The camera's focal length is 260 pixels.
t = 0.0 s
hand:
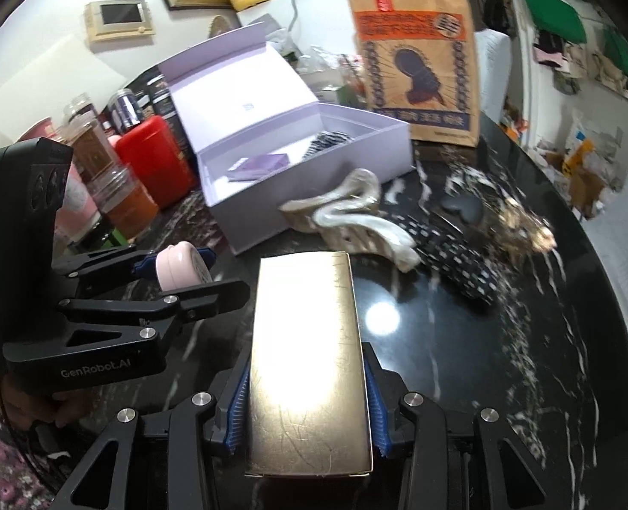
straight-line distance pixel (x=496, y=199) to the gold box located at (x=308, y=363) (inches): 9.6
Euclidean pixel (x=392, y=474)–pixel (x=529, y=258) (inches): 7.3
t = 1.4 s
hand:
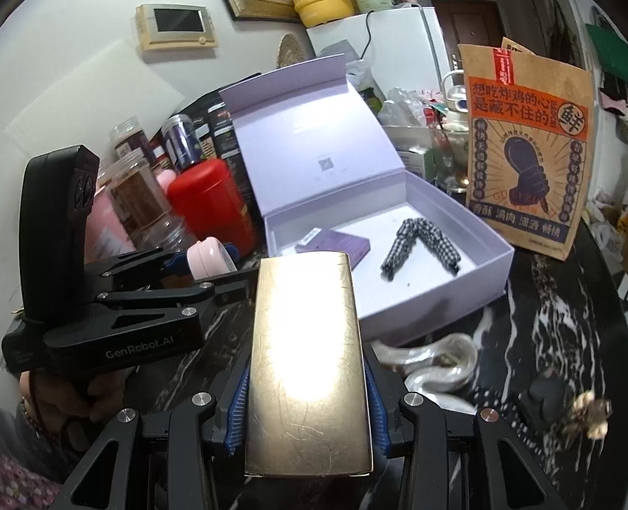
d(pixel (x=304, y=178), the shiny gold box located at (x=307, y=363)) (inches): 12.4
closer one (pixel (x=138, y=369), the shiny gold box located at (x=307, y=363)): shiny gold box located at (x=307, y=363)
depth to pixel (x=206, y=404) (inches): 2.6
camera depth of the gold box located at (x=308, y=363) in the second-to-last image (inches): 3.6
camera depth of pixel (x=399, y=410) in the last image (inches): 2.6
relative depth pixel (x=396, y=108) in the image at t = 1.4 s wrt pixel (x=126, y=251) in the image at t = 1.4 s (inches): 6.8
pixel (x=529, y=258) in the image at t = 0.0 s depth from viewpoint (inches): 6.3
